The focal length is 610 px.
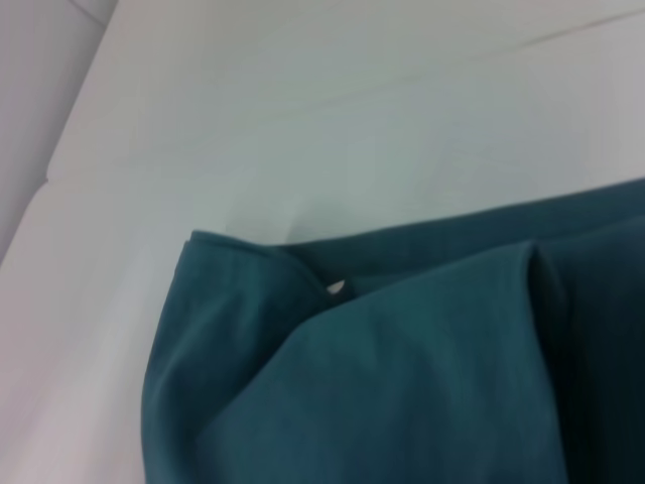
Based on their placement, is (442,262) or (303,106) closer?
(442,262)

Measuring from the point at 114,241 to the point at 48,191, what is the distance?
193 mm

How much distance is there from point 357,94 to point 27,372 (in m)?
0.35

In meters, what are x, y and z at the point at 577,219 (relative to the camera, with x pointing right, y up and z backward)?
(0.103, 0.010, -0.255)

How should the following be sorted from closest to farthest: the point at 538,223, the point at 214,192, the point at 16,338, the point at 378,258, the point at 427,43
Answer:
the point at 538,223 < the point at 378,258 < the point at 427,43 < the point at 214,192 < the point at 16,338

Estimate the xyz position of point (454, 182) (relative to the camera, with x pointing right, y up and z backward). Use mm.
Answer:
(63, 31, -308)

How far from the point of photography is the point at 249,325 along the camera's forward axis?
0.978 ft

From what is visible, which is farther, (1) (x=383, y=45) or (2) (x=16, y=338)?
(2) (x=16, y=338)

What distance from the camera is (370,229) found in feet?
1.08

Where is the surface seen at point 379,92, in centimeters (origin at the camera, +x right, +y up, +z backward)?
(3.1, 9.4, -37.7)

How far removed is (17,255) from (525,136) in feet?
1.76

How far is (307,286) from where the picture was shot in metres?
0.31

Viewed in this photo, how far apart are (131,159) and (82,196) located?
7.4 cm

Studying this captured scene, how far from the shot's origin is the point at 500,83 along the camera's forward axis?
318 mm

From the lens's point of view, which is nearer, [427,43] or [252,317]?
[252,317]

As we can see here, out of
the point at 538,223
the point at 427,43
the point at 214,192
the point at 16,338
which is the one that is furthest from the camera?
the point at 16,338

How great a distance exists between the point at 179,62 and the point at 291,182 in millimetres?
264

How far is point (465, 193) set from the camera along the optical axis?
0.30 meters

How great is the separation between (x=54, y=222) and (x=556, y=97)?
1.622ft

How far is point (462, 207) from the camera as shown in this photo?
298 millimetres

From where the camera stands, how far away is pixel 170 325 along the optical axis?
33.5 cm

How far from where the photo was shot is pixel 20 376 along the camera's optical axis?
512 mm

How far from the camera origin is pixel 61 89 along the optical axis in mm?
731
